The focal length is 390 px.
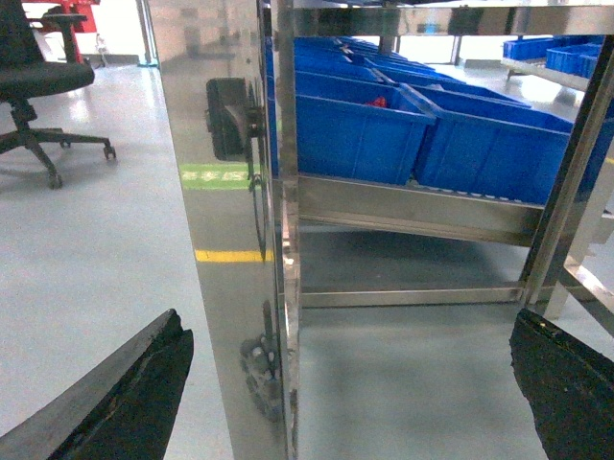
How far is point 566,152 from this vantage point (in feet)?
2.501

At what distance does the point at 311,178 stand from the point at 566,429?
2.463 feet

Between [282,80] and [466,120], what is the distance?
0.409 metres

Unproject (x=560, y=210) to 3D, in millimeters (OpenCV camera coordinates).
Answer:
(510, -58, 790)

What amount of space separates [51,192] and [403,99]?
1.423 m

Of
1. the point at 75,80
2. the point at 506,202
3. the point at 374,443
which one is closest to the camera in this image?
the point at 374,443

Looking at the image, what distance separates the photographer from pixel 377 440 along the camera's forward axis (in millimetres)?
662

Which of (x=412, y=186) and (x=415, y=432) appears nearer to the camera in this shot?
(x=415, y=432)

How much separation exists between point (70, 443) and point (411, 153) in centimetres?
84.5

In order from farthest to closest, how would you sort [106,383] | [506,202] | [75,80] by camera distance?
[75,80], [506,202], [106,383]

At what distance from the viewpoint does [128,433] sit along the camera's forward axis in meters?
0.073

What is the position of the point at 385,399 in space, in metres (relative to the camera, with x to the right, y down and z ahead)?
(0.136, 0.308, 0.733)

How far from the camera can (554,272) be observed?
81.6cm

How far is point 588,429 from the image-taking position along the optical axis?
2.96 inches

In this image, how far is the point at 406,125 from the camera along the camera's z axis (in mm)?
801

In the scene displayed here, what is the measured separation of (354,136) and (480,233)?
14.78 inches

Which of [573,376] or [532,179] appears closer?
[573,376]

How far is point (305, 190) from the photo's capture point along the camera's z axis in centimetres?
82.4

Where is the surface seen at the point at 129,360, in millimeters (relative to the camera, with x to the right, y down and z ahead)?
(-37, 25, 77)

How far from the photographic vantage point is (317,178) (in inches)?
31.93

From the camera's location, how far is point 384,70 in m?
1.480

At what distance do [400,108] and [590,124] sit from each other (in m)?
0.434

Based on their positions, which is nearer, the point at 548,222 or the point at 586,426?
the point at 586,426
